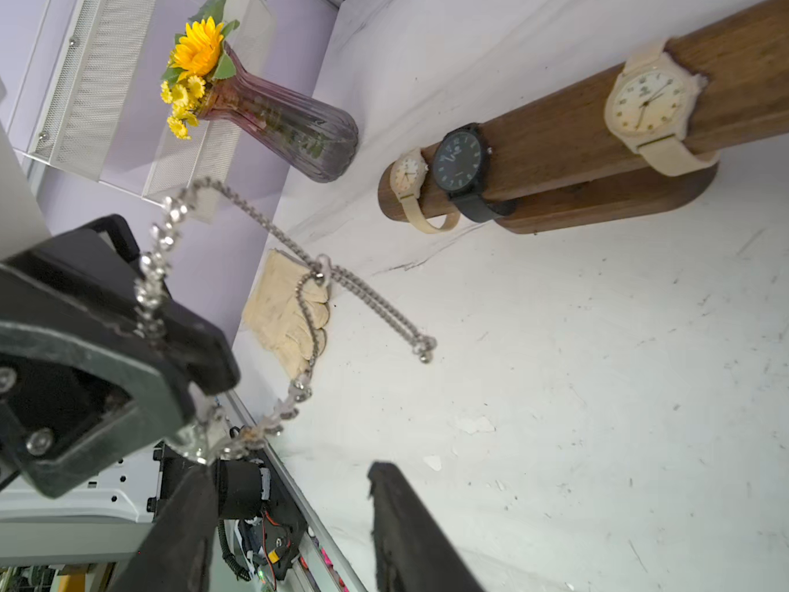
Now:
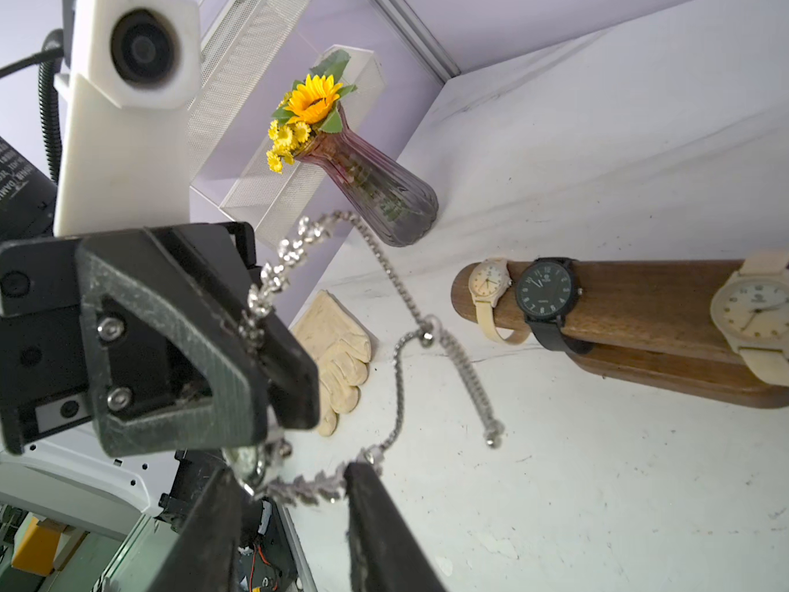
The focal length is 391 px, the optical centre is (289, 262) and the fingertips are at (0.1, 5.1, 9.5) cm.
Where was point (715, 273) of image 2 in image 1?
[603, 84]
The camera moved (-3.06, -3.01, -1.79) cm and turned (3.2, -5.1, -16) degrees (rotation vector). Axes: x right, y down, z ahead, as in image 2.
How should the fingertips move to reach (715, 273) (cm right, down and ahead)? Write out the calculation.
Match in image 1: (603, 84)
Lens distortion: small, but non-square pixels can throw off triangulation
Estimated depth ~ 20.8 cm
Right of the camera = (x - centre x) * depth / focal length = (715 - 289) * 20.8 / 391 = 22.7 cm
Down from the camera = (y - centre y) * depth / focal length = (273 - 262) * 20.8 / 391 = 0.6 cm
Offset = (right, down, depth) - fingertips = (22.7, 0.6, 20.8) - (0.1, 5.1, 9.5) = (22.6, -4.5, 11.3) cm
Would closing now pinch that exact spot? no
